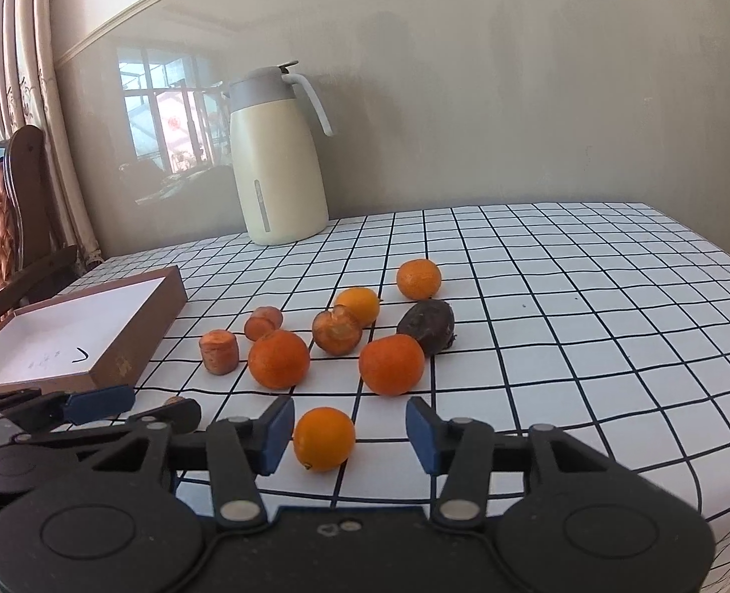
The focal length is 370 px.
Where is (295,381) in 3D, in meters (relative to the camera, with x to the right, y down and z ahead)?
(-0.046, 0.056, 0.240)

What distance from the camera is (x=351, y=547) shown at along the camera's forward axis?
47 mm

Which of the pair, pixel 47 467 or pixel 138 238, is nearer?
pixel 47 467

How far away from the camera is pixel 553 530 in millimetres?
46

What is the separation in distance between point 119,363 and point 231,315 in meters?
0.134

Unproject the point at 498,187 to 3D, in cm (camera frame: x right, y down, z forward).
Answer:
(22.9, -18.9, 59.6)

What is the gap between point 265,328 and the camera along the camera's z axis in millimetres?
296

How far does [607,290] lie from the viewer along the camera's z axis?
0.969 ft

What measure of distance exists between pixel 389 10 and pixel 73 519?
2.258 feet

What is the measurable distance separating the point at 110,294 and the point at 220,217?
1.098ft

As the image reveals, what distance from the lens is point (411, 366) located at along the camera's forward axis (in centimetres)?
21.3

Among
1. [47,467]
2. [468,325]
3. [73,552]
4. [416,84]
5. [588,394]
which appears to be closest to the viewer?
[73,552]

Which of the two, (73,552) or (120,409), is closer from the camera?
(73,552)

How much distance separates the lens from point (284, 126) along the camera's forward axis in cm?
48.7

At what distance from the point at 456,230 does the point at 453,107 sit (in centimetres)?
23.1

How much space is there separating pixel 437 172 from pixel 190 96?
48.9cm

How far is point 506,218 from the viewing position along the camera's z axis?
519 millimetres

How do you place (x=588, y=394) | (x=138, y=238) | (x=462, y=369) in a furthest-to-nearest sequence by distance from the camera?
(x=138, y=238) > (x=462, y=369) > (x=588, y=394)

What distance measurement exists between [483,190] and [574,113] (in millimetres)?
227

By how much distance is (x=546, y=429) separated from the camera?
0.277 ft

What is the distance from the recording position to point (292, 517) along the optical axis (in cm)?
5.3

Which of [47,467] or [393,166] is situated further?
[393,166]

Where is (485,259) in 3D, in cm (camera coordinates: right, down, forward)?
(13.2, -4.2, 39.4)
